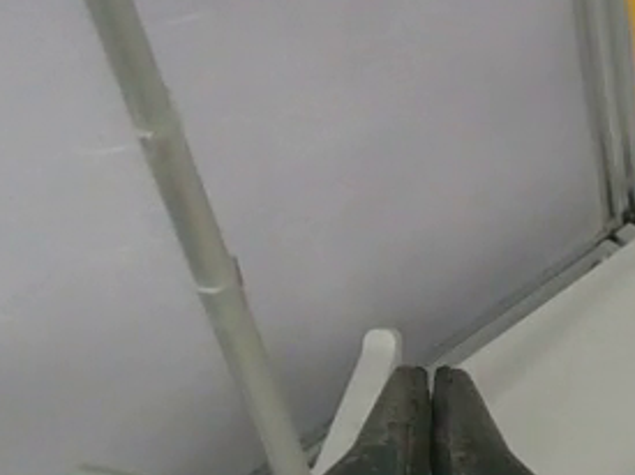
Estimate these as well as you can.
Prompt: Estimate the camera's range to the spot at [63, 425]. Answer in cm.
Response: 73

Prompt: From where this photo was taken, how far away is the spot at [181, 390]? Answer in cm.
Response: 77

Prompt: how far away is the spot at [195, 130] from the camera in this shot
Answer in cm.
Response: 69

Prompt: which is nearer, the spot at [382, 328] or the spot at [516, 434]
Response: spot at [516, 434]

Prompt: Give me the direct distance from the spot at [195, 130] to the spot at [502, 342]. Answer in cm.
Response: 30

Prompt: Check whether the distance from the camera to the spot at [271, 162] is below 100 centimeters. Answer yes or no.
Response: Yes.

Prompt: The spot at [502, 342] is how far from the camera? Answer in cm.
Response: 80

